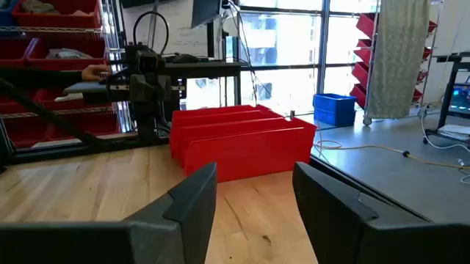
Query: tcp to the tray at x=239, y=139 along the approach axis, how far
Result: Looks like 32.0 cm.
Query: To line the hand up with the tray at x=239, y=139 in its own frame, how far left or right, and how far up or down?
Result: Move the gripper 0.3 cm left and 11.5 cm down.
